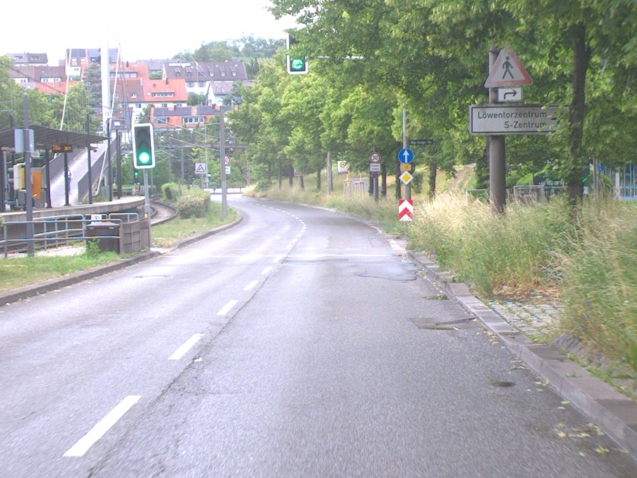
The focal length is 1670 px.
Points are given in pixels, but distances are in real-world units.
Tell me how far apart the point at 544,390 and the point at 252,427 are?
309 cm

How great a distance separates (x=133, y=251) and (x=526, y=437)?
97.9 feet

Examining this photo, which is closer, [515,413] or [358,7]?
[515,413]

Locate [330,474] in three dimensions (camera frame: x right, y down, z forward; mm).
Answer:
(68, 1316, 9412)

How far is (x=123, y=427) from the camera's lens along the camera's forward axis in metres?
11.3

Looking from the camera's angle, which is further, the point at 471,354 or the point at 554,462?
the point at 471,354

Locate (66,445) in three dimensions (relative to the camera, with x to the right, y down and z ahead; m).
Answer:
(-1.57, 1.28, 10.48)

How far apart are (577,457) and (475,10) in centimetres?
1445

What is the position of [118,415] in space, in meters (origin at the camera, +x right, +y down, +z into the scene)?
(-1.42, 1.24, 11.87)

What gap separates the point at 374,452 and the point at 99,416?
7.90 feet

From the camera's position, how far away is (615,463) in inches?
384

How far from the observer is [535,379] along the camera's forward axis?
14291mm

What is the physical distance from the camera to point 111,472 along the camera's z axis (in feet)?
30.9

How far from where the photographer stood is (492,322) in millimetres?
20548

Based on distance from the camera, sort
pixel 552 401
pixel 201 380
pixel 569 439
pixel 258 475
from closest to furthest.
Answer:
pixel 258 475
pixel 569 439
pixel 552 401
pixel 201 380

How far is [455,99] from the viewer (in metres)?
36.9

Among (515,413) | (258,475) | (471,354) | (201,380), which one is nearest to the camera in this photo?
(258,475)

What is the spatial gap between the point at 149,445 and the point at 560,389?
439 cm

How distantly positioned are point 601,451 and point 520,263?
15.0m

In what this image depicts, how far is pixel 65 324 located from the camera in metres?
20.4

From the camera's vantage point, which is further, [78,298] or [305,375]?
[78,298]

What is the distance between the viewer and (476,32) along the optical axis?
24938 millimetres

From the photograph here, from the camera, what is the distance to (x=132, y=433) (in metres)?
10.9
